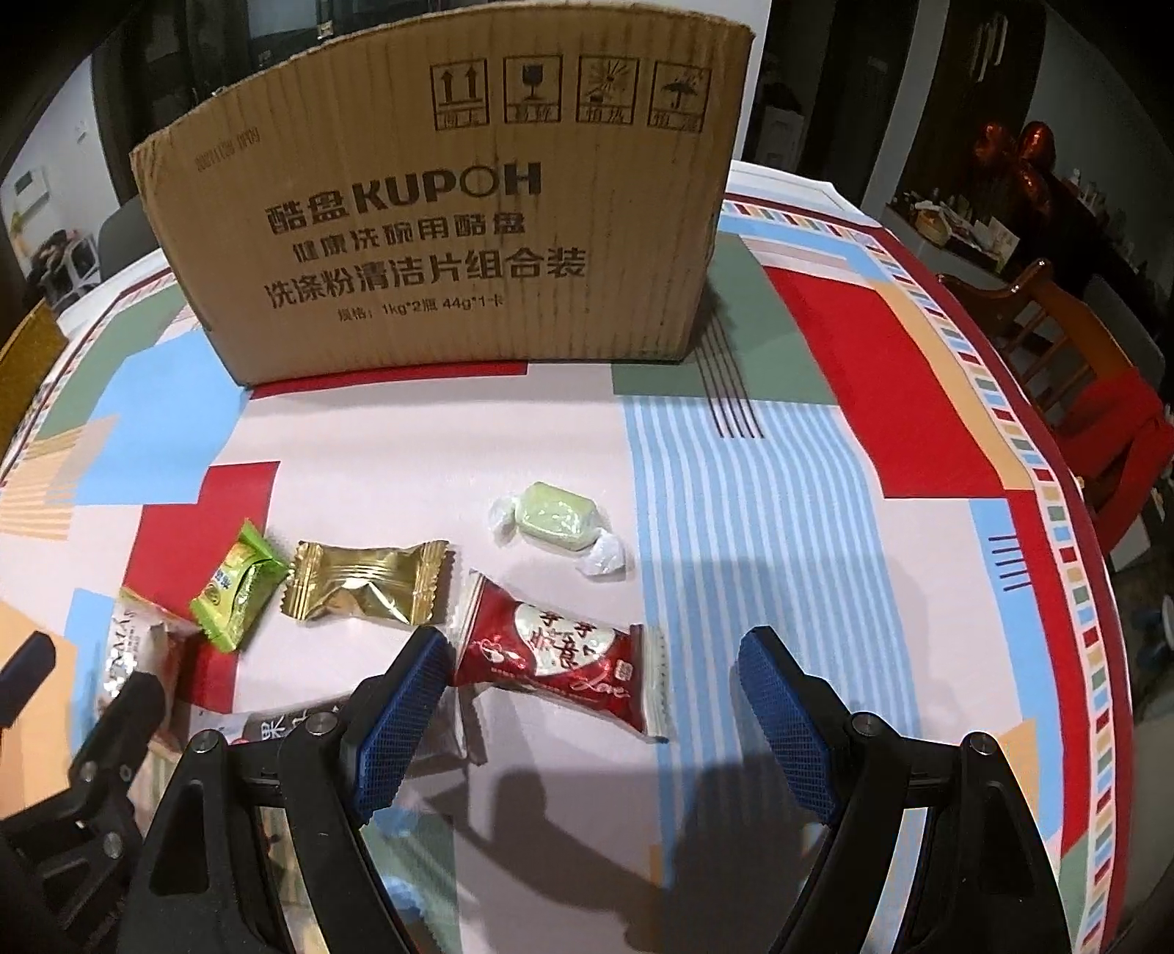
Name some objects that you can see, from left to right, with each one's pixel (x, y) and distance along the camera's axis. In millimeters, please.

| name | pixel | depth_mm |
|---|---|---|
| green yellow candy packet | [252, 571] | 122 |
| gold wrapped candy | [399, 585] | 130 |
| red candy packet | [502, 638] | 114 |
| light green wrapped candy | [560, 517] | 142 |

